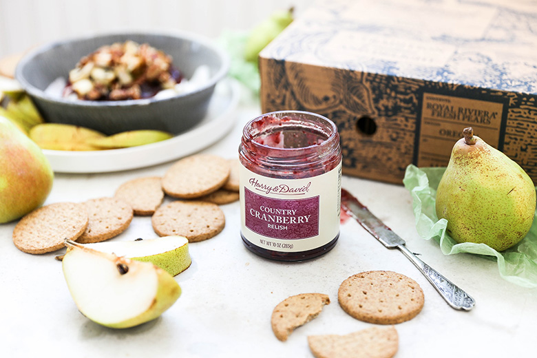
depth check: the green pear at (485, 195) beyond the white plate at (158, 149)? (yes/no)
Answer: no
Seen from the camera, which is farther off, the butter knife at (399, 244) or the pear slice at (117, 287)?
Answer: butter knife
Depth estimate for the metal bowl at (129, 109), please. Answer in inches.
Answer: 30.3
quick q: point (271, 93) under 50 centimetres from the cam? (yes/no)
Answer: no
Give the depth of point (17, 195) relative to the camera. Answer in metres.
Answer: 0.680
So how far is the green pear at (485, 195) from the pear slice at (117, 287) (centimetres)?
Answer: 26.6
